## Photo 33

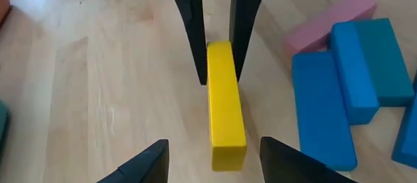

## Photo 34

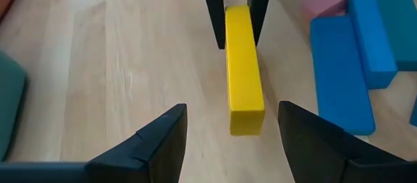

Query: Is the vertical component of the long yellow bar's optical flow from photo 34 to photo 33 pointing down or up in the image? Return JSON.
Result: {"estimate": "down"}
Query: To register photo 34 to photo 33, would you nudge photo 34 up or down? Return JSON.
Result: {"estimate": "down"}
